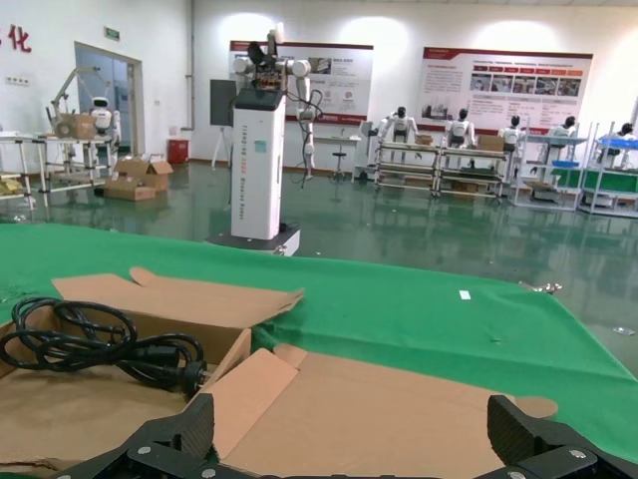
The camera is separated from point (426,222) by 14.8 ft.
The Euclidean distance from point (25,144) to point (551,223) measures 20.7 ft.
In this image, the depth of point (191,438) is roughly 0.4 ft.
Of point (551,223) and point (501,386), the one sitting further away is point (551,223).
The image puts point (558,59) at a depth of 18.7 ft.
Of point (25,144) and point (435,266), nearest the camera position is point (435,266).
The Euclidean distance from point (501,386) to point (558,59) measures 22.4 ft.
